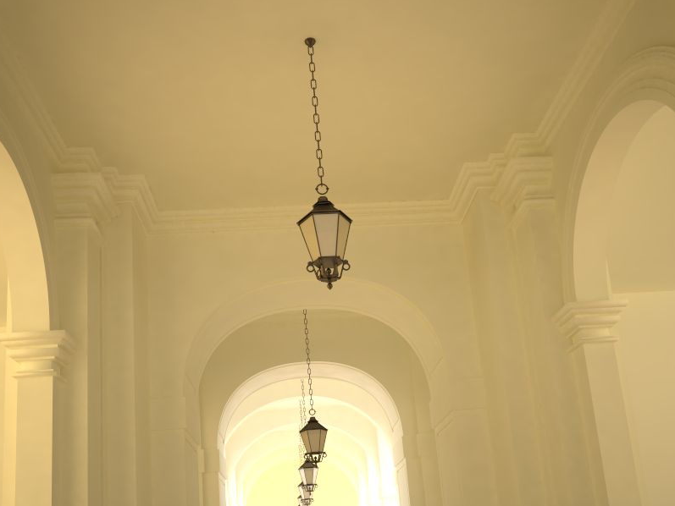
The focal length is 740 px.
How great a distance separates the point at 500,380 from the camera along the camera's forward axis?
9.17 m

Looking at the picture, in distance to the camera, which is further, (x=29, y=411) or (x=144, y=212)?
(x=144, y=212)

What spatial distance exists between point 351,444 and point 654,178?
18.1m

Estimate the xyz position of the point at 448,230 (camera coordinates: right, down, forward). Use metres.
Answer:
(1.60, -0.31, 10.89)

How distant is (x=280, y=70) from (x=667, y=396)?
10984mm

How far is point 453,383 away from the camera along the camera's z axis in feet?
32.6

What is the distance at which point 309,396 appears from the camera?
1965cm

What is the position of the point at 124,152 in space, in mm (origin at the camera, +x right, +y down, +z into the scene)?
(-2508, -1149, 9140)

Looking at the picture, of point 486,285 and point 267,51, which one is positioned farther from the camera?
point 486,285

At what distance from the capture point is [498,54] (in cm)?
802

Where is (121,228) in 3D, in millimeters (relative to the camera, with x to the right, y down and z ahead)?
(-2694, -293, 9528)

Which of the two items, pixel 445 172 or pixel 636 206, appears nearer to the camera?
pixel 445 172

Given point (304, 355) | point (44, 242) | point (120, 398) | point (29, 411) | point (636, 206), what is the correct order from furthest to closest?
1. point (304, 355)
2. point (636, 206)
3. point (120, 398)
4. point (44, 242)
5. point (29, 411)

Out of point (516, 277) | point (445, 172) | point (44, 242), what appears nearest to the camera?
point (44, 242)

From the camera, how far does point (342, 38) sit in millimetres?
7629

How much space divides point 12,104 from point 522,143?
571 cm

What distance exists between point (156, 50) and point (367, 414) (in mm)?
13632

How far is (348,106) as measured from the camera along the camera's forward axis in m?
8.63

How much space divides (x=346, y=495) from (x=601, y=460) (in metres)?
28.9

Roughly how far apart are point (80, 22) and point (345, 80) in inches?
103

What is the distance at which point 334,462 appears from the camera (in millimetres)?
30052

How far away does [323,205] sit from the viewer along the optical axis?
6.83 m

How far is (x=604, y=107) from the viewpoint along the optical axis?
7.59 m
